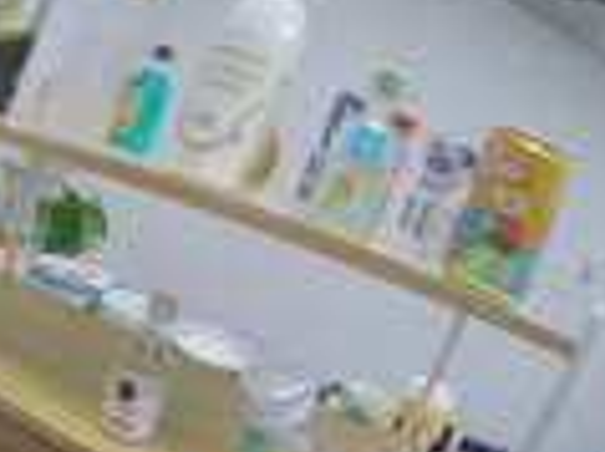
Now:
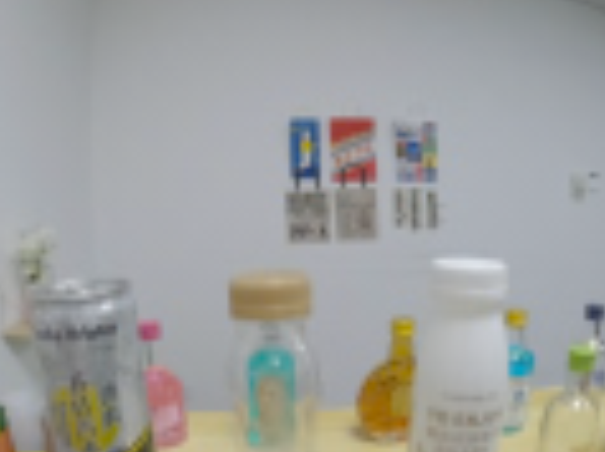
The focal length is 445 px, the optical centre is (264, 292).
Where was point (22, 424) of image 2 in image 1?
out of view
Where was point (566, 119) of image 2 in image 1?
[602, 203]
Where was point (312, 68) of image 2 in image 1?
[381, 56]
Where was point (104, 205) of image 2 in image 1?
hidden
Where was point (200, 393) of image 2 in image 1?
hidden
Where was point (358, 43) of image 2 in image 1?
[433, 51]
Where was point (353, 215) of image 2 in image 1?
hidden
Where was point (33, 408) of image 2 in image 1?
out of view
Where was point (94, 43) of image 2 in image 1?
out of view
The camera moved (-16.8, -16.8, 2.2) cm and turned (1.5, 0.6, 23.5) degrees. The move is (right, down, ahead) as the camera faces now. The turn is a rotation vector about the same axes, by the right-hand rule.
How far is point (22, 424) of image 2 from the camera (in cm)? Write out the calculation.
Same point in image 1: out of view, so can't triangulate
Depth ≈ 66.5 cm
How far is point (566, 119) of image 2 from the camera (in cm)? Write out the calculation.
Same point in image 1: (602, 203)
Lens distortion: too large to triangulate
Depth ≈ 182.7 cm
